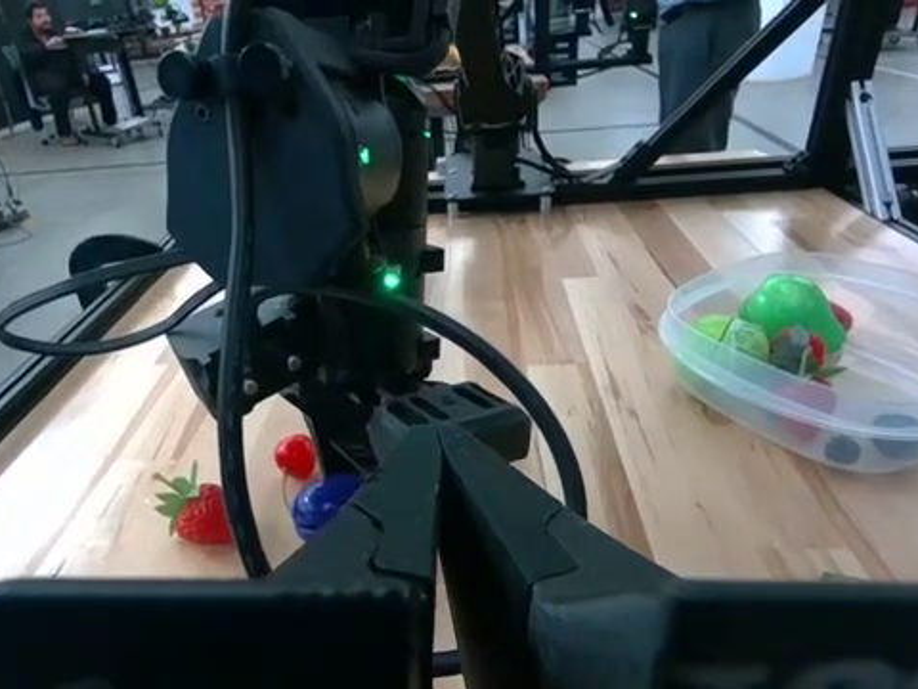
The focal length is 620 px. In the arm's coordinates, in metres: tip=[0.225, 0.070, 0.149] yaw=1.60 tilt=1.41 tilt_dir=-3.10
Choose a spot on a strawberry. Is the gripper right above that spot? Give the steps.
Strawberry: at (203, 511)
Spot straight below the gripper: below the picture
Offset right in the picture ≈ -0.122 m
Offset up in the picture ≈ 0.149 m
Picture right, in the arm's axes = (cos(yaw), sin(yaw)) = (cos(1.60), sin(1.60)) = (-0.029, 1.000)
Picture up, in the arm's axes = (-sin(yaw), cos(yaw)) = (-1.000, -0.029)
Move = offset right × picture right + offset up × picture up = -0.122 × (-0.029, 1.000) + 0.149 × (-1.000, -0.029) = (-0.145, -0.126) m
Goal = tip + move = (0.225, 0.070) + (-0.145, -0.126) = (0.080, -0.056) m
Distance to move = √((-0.145)² + (-0.126)²) = 0.192 m
Lined up (within 0.02 m)? 0.192 ≥ 0.02, so no
